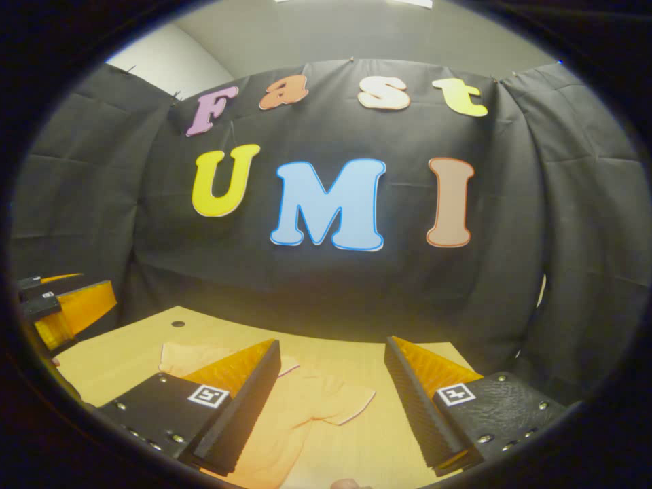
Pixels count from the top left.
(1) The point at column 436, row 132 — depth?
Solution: Around 22.2 in.
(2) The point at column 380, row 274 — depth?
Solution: Around 24.0 in.
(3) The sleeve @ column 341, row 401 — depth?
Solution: Around 13.8 in.
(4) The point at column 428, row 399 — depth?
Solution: Around 2.5 in.
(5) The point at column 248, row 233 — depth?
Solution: Around 27.0 in.
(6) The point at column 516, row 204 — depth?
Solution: Around 20.0 in.
